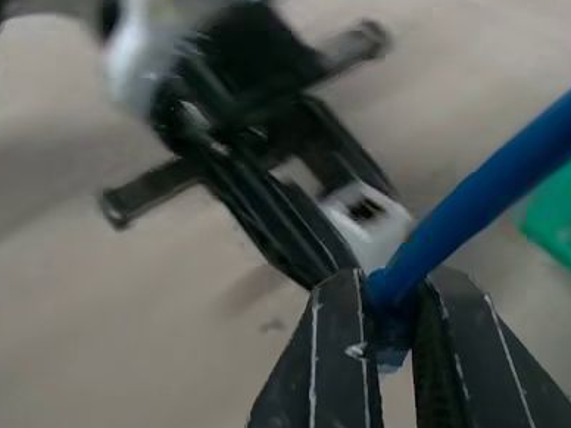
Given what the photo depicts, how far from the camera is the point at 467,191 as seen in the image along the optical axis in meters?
0.07

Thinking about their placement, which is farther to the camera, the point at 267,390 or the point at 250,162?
the point at 250,162

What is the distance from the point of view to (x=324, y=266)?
0.16 meters

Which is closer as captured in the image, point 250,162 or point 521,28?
point 250,162

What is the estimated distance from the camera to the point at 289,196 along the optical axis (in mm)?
171

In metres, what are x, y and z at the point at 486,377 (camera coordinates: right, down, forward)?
(0.023, 0.019, 0.065)

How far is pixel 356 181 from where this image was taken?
0.583 ft

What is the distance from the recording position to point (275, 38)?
176 mm

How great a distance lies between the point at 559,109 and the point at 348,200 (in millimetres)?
113

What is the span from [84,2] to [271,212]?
0.370ft

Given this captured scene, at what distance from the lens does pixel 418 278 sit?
80 mm

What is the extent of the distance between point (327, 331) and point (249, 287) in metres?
0.16

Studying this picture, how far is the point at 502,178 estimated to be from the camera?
6.5cm

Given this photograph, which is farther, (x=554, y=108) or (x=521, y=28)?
(x=521, y=28)

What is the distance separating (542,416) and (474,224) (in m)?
0.02

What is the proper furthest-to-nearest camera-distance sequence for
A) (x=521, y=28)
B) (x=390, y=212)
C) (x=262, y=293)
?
(x=521, y=28) → (x=262, y=293) → (x=390, y=212)

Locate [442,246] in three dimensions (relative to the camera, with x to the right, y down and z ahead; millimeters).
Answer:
(20, 4, 74)

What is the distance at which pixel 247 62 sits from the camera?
17.2 centimetres

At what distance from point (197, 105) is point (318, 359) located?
0.12 metres

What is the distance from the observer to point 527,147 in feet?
0.21

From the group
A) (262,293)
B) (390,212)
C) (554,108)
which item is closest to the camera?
(554,108)

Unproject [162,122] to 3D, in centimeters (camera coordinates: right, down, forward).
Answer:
(-3.9, -2.9, 19.1)

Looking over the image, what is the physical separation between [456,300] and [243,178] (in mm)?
107
